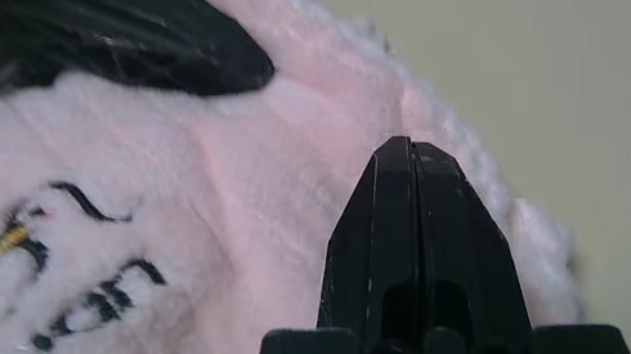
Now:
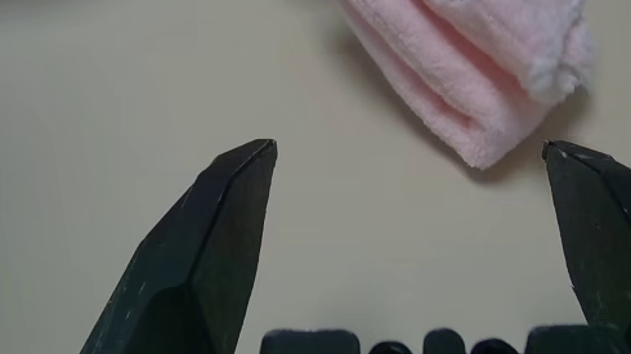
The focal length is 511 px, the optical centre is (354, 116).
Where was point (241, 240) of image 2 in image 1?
on the gripper
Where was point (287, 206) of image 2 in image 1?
out of view
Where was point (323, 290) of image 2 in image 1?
out of view
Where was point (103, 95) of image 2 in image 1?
out of view
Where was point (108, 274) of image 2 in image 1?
out of view
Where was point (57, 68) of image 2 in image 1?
out of view
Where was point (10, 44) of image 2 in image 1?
out of view
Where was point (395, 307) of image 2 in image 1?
out of view
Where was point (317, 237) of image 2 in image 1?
out of view
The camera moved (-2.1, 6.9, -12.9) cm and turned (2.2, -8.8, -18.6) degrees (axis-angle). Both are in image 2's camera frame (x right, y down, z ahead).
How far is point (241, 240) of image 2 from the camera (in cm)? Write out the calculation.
Match in image 1: it moves with the camera, so can't triangulate
Depth by eye ≈ 10.2 cm
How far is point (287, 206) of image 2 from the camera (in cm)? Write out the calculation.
Match in image 1: out of view, so can't triangulate
Depth by eye ≈ 20.5 cm
